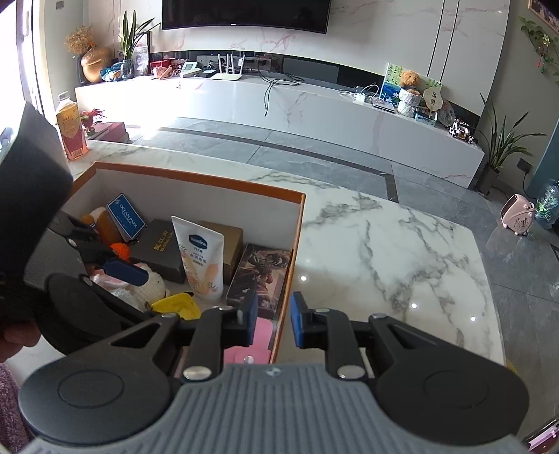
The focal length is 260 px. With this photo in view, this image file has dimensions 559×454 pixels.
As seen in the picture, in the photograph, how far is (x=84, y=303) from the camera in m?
0.110

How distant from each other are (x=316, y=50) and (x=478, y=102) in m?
1.193

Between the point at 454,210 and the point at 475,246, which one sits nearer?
the point at 475,246

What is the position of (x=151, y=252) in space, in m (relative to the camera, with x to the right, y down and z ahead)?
(-0.155, 0.022, 0.301)

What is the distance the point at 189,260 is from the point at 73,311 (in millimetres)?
161

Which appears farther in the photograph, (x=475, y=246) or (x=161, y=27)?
(x=161, y=27)

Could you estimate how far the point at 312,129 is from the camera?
1.568 meters

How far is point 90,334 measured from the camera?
0.095m

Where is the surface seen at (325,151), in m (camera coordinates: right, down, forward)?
(0.298, -0.500, 1.503)

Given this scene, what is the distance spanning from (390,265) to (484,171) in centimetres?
170.5

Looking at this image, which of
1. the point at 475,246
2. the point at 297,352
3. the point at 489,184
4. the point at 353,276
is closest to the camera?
the point at 297,352

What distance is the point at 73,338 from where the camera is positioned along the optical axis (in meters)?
0.091

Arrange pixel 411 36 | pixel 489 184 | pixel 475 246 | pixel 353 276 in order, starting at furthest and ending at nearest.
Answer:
pixel 489 184 → pixel 411 36 → pixel 475 246 → pixel 353 276

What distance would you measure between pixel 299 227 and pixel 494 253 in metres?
1.415

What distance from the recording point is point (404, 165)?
153.5cm

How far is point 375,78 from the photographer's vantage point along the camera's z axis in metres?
1.459

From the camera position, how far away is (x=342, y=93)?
1.515m

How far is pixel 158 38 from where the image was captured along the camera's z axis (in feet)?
4.996

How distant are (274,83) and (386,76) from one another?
0.747 m

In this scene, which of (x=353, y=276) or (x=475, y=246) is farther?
(x=475, y=246)

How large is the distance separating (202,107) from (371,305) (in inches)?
69.72

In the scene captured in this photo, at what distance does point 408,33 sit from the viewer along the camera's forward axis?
1.120 m

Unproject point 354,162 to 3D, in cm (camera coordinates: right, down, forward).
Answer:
(45.7, -42.4, 144.7)
